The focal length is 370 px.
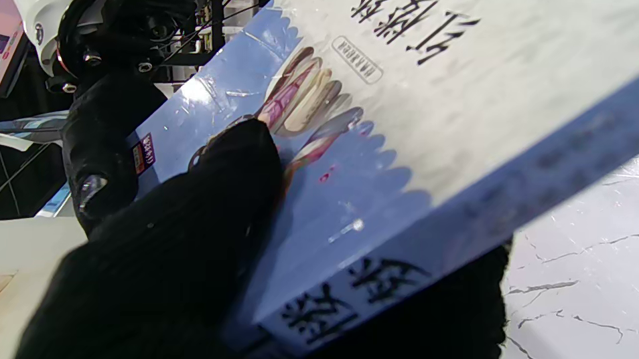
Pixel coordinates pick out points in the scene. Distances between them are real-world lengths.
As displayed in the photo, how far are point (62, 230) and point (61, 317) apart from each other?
1.199 m

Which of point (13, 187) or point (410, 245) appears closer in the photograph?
point (410, 245)

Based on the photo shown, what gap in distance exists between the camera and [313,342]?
0.071 metres

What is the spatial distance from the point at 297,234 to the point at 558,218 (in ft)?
0.789

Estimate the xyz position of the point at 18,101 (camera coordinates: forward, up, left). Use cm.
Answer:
(399.5, 94.5, 359.9)

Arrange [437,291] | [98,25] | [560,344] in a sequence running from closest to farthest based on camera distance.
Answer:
1. [437,291]
2. [98,25]
3. [560,344]

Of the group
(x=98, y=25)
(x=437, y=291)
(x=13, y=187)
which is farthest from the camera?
(x=13, y=187)

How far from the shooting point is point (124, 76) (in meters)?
0.221

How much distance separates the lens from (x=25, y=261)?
33.87 inches

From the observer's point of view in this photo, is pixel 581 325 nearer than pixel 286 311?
No

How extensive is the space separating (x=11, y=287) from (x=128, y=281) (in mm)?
1031

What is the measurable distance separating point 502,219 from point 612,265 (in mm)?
215

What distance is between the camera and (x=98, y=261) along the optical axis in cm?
5.8

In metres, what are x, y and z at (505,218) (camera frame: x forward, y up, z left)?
(0.065, -0.007, -0.031)

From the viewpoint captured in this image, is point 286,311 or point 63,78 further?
point 63,78

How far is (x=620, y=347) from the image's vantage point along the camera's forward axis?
8.74 inches

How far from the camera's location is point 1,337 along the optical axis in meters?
0.646

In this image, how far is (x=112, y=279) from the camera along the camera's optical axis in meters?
0.057

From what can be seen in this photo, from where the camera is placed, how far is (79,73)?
21.3 cm

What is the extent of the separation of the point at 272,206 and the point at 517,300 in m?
0.272

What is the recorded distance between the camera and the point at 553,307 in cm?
26.2

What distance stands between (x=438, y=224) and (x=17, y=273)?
110.7cm

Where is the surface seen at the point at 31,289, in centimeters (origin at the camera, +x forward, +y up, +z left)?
(77.8, -25.9, 68.1)
